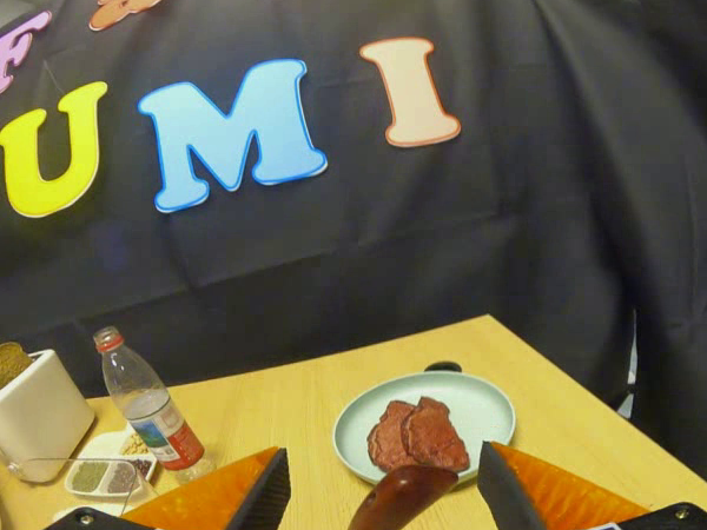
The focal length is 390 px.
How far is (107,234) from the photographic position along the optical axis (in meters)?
0.68

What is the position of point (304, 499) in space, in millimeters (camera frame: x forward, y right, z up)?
(312, -55, -267)

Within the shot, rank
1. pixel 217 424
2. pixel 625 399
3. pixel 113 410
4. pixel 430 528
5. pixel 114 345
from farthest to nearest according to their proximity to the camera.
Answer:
pixel 625 399, pixel 113 410, pixel 217 424, pixel 114 345, pixel 430 528

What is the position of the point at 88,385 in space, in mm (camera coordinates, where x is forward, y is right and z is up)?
(702, -648, -309)

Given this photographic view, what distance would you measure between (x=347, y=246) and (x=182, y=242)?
1.090 ft

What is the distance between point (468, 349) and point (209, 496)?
507 millimetres

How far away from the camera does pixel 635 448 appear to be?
0.810ft

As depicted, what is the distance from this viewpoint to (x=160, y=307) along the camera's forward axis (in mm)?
711

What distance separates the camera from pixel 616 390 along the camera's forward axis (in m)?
0.63

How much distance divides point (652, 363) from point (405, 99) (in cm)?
76.7

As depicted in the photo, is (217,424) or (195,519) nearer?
(195,519)

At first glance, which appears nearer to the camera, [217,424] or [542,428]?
[542,428]

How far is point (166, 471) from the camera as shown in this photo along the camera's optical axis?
37.8cm

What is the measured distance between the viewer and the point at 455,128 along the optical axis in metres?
0.73

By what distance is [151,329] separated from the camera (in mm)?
712

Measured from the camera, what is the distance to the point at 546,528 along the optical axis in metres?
0.07

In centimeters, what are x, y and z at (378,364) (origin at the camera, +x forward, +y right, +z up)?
(57.1, 3.9, -17.6)

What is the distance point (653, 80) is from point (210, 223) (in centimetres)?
92.3

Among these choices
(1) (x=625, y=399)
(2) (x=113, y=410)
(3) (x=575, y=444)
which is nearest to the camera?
(3) (x=575, y=444)

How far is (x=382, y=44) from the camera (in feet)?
2.26

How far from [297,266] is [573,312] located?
0.57m

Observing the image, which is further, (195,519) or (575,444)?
(575,444)

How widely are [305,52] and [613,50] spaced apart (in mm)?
638
